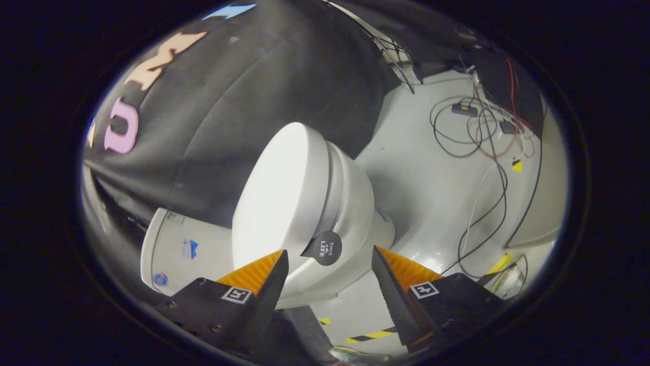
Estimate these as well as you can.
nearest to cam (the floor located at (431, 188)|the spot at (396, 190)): The floor located at (431, 188).
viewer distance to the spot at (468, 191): 379 millimetres.
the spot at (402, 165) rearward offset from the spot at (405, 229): 127 millimetres.
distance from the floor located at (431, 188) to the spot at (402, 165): 185 millimetres.
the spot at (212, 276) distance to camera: 308 millimetres.
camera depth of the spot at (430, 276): 81 millimetres.
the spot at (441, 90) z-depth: 593 millimetres.
